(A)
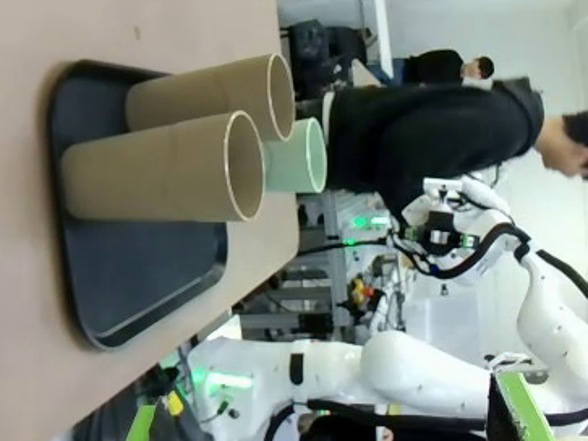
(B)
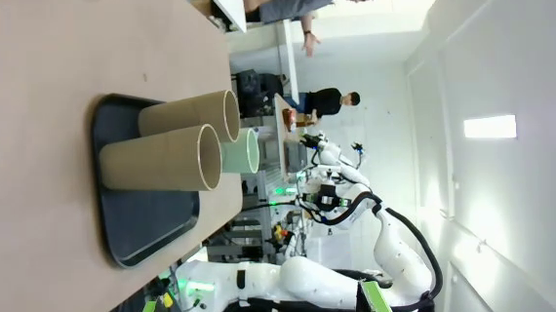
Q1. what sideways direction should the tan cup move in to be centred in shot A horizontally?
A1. right

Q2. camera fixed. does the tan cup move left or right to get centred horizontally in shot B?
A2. right

